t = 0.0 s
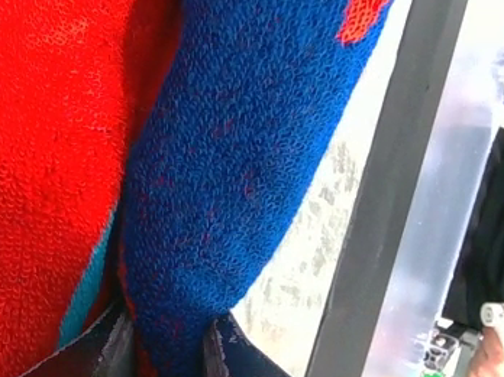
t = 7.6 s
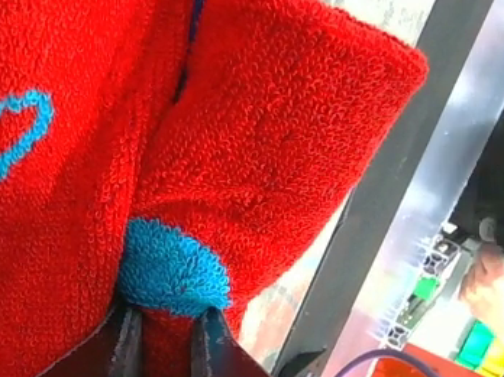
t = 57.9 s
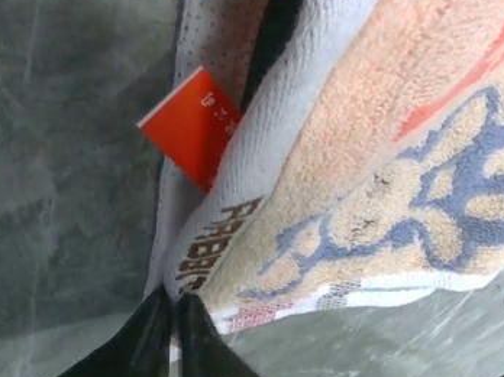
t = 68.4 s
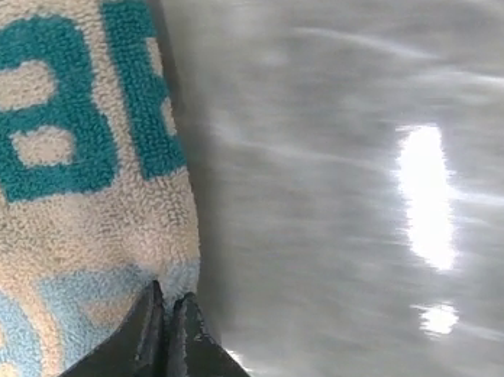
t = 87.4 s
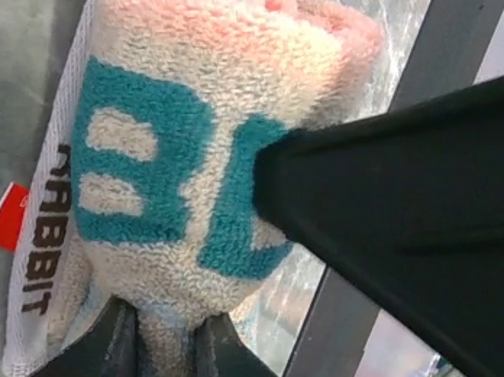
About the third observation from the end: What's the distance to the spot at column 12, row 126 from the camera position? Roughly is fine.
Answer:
0.10 m
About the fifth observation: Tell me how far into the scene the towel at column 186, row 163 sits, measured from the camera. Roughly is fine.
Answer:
0.11 m
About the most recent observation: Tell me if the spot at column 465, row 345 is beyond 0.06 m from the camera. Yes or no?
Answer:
yes
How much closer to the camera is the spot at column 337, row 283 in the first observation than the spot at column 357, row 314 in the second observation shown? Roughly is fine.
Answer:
0.16 m
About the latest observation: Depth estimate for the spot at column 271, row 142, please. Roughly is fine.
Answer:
0.11 m
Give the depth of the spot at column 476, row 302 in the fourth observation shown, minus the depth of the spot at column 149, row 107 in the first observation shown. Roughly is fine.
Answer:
0.03 m
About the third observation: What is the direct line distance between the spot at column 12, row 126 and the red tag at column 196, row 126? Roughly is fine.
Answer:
0.03 m
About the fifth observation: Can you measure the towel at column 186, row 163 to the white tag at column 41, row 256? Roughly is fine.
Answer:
0.05 m
